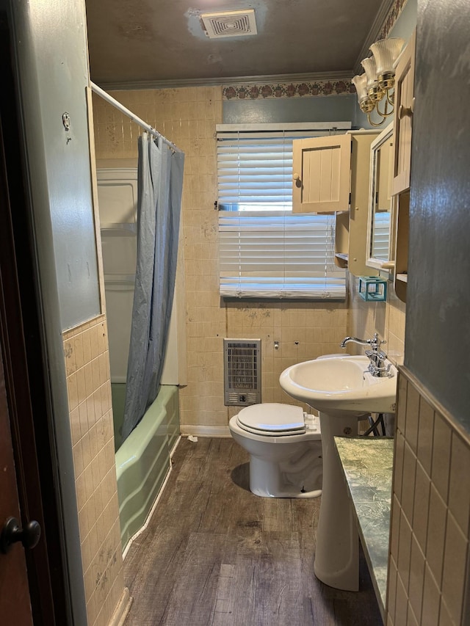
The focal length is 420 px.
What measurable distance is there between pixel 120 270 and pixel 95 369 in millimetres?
1555

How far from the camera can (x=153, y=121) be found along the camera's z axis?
9.36 feet

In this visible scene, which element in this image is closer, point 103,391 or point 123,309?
point 103,391

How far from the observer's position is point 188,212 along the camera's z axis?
2.94 meters

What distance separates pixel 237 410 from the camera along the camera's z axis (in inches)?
123

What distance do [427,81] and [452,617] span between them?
754 mm

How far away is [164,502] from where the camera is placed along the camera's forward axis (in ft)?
7.84

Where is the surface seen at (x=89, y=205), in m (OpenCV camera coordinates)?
(-0.48, -0.35, 1.39)

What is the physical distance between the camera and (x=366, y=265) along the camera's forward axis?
187 centimetres

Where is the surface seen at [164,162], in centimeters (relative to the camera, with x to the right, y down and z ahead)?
(-39, -84, 235)

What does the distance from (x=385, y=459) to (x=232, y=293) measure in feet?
5.58

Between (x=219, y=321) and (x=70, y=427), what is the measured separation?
1892 millimetres

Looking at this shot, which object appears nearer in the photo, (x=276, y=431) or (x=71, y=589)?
(x=71, y=589)

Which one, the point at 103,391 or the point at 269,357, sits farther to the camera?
the point at 269,357

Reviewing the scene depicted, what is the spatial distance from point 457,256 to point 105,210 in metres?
2.58

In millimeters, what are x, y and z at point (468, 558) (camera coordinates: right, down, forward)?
(279, 294, 508)

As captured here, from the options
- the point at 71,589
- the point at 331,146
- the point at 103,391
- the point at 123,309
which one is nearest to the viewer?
the point at 71,589

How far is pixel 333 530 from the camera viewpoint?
1.77m

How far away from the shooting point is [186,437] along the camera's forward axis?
3174mm

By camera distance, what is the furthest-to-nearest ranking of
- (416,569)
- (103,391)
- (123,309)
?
(123,309) → (103,391) → (416,569)

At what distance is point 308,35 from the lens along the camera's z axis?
2.24 meters

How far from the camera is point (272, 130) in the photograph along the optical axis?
2779 mm

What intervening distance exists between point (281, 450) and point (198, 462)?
29.2 inches
